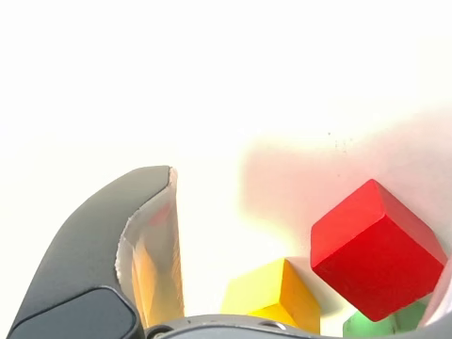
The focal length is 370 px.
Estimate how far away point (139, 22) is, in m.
0.184
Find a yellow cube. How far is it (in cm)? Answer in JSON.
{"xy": [272, 292], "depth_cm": 19.2}
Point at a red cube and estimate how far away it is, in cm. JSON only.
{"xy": [377, 254], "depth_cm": 15.4}
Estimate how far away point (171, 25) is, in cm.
18.0
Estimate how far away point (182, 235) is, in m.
0.231
